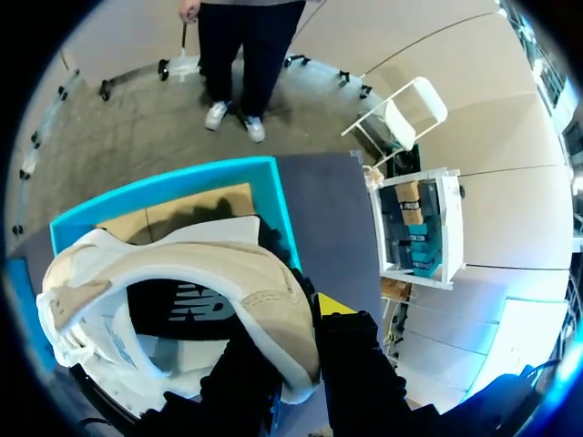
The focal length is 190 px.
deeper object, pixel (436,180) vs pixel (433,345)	pixel (433,345)
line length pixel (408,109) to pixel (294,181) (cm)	195.6
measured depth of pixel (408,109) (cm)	155.4
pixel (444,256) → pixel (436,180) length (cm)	49.6
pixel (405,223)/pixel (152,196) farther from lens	pixel (405,223)
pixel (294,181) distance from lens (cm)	41.9
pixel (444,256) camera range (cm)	100.8
